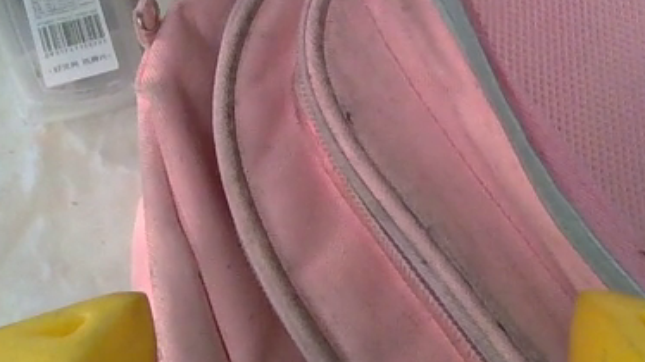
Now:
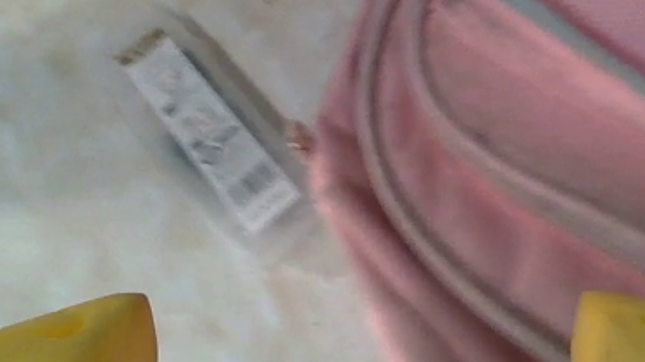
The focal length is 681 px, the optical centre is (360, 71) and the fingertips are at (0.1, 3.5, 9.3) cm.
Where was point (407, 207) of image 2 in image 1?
[235, 147]
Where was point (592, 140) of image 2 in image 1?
[446, 166]
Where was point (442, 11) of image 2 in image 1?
out of view
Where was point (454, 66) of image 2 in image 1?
[350, 28]
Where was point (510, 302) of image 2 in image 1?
[295, 287]
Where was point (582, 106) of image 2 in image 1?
[451, 126]
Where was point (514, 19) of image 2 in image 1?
[431, 13]
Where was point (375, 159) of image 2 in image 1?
[224, 83]
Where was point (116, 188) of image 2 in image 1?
out of view
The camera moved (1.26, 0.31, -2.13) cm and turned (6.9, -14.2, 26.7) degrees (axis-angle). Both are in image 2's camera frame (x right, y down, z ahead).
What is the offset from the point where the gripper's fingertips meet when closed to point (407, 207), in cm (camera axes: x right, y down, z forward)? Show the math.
Match in image 1: (235, 147)
Lens distortion: small
With the camera's turn undone = (235, 147) rotated by (-6.9, 14.2, -26.7) degrees = (466, 238)
Parallax in x = 466 - 407 = 59 px
Pixels from centre = 466 - 360 = 106 px
Depth = (focal length · move right - pixels from centre · move ahead) / parallax = (681 · 1.26 - 106 · (-2.13)) / 59 = (858.06 - (-225.78)) / 59 = 1083.84 / 59 = 18.4 cm
Right of the camera = (x - centre x) · depth / focal length = (407 - 360) · 18.4 / 681 = 1.3 cm
Down from the camera = (y - centre y) · depth / focal length = (207 - 71) · 18.4 / 681 = 3.7 cm
From the fingertips = (right, down, depth) - fingertips = (1.3, 3.7, 18.4) - (0.1, 3.5, 9.3) = (1.2, 0.2, 9.1) cm
Between the fingers? no
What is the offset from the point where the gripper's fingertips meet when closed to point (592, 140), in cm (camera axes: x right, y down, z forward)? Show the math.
Match in image 1: (446, 166)
Lens distortion: small
With the camera's turn undone = (446, 166) rotated by (-6.9, 14.2, -26.7) degrees = (682, 164)
Parallax in x = 682 - 592 = 90 px
Pixels from centre = 682 - 360 = 322 px
Depth = (focal length · move right - pixels from centre · move ahead) / parallax = (681 · 1.26 - 322 · (-2.13)) / 90 = (858.06 - (-685.86)) / 90 = 1543.92 / 90 = 17.2 cm
Right of the camera = (x - centre x) · depth / focal length = (592 - 360) · 17.2 / 681 = 5.9 cm
Down from the camera = (y - centre y) · depth / focal length = (140 - 71) · 17.2 / 681 = 1.7 cm
From the fingertips = (right, down, depth) - fingertips = (5.9, 1.7, 17.2) - (0.1, 3.5, 9.3) = (5.8, -1.8, 7.9) cm
Between the fingers? no
